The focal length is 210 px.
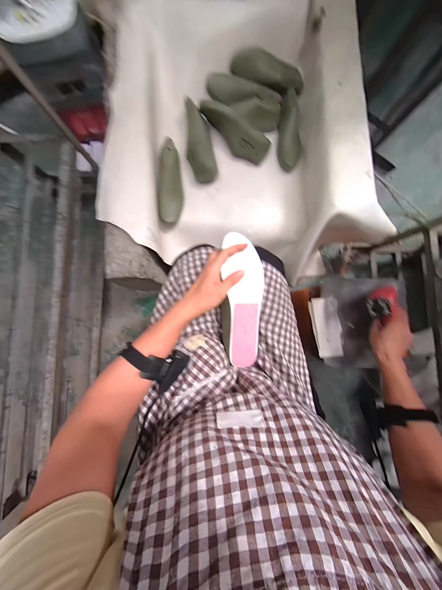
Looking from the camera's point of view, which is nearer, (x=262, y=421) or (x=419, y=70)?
(x=262, y=421)

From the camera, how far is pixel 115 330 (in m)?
0.897

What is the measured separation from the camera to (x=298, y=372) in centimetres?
44.6

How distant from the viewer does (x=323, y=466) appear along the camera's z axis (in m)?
0.224

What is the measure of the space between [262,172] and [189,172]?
258 millimetres

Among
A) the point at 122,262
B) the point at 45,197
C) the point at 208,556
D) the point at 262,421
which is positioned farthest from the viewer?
the point at 45,197

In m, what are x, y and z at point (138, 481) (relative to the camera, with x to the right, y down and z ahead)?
(-0.085, 0.193, 0.221)

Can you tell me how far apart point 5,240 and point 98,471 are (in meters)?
1.137

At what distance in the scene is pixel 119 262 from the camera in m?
0.585

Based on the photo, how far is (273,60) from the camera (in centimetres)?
71.6

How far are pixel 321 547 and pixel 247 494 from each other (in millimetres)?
61

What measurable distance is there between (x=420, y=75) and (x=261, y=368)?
1619 mm

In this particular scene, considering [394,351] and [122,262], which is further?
[122,262]

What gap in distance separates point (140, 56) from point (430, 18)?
4.261 ft

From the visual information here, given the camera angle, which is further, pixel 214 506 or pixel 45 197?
pixel 45 197

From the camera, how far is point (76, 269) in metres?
0.829

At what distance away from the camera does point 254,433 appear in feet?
0.828

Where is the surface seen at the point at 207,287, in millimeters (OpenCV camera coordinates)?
(-23, -13, 360)

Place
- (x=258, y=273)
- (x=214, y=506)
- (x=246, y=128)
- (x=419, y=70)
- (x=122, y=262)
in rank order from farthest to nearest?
(x=419, y=70) > (x=246, y=128) > (x=122, y=262) > (x=258, y=273) > (x=214, y=506)

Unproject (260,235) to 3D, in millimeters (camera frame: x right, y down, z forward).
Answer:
(143, -214, 766)

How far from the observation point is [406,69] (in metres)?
1.018

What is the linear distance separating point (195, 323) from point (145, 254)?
0.934 ft

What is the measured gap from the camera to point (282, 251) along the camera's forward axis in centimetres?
77.6
